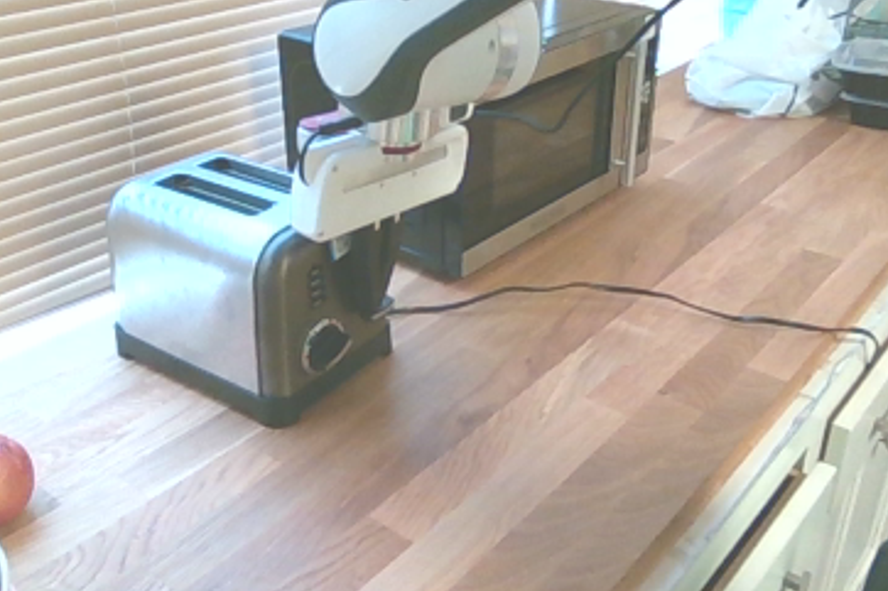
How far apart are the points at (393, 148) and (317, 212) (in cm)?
9.0
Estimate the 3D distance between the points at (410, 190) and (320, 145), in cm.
12.1
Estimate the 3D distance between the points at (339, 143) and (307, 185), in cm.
4.4
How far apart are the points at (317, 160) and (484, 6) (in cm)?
23.8
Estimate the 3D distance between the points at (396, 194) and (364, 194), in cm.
4.4
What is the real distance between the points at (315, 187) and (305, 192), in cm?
1.1
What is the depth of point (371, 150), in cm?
82.3
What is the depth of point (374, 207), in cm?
85.2
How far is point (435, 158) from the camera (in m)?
0.91
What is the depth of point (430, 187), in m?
0.91
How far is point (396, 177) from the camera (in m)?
0.86
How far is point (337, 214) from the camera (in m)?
0.82
